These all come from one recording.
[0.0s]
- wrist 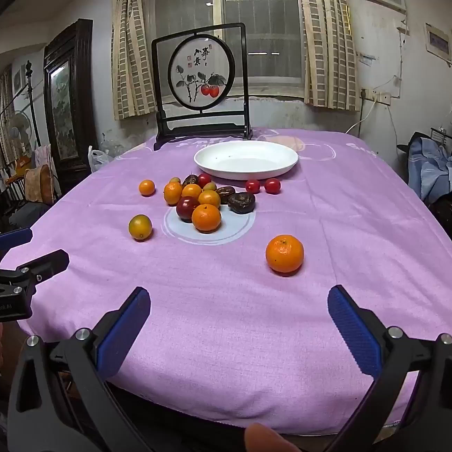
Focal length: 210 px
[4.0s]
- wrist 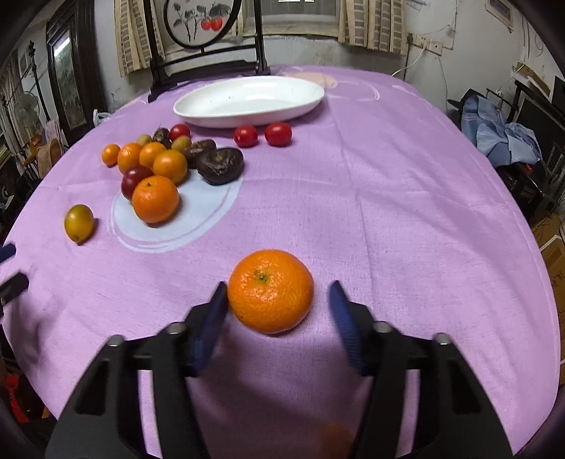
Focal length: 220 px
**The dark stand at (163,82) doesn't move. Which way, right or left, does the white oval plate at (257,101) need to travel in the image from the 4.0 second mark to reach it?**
left

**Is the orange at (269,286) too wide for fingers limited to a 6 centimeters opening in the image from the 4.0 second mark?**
no

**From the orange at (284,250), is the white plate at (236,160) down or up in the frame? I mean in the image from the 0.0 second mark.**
up

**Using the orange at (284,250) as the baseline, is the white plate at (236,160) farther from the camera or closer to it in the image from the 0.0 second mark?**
farther

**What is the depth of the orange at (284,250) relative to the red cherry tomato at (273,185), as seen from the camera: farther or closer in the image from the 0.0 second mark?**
closer

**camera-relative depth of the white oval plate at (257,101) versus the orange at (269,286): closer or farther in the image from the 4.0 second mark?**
farther

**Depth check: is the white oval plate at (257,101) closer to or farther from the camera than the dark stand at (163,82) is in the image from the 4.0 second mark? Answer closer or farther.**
closer

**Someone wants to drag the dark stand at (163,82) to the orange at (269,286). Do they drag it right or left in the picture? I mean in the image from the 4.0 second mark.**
right

